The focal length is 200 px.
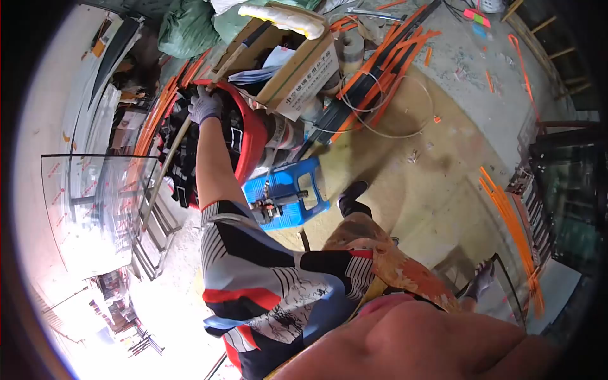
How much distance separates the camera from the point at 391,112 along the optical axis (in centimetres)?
112.5

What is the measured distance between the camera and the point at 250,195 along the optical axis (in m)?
0.93

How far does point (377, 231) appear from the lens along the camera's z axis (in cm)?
66.4

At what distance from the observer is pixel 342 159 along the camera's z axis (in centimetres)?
127.6

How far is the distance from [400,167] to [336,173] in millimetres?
442

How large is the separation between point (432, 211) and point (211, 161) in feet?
4.40

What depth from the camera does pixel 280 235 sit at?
1444 mm

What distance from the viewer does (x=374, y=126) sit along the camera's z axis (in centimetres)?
117.1

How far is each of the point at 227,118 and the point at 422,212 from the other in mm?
1275

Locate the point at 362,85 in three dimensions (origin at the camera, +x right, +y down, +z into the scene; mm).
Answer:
(328, -658, 1109)

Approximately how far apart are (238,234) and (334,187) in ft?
3.71

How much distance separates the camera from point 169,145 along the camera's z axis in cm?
53.6

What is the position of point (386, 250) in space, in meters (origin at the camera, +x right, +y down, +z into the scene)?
(0.112, 0.096, 0.267)

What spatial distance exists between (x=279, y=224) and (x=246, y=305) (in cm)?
80.5

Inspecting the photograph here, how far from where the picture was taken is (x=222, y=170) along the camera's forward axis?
291mm

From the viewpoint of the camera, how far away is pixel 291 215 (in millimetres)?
901

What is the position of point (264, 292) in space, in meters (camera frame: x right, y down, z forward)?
(-0.040, 0.087, 0.141)

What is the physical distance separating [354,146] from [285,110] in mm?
638
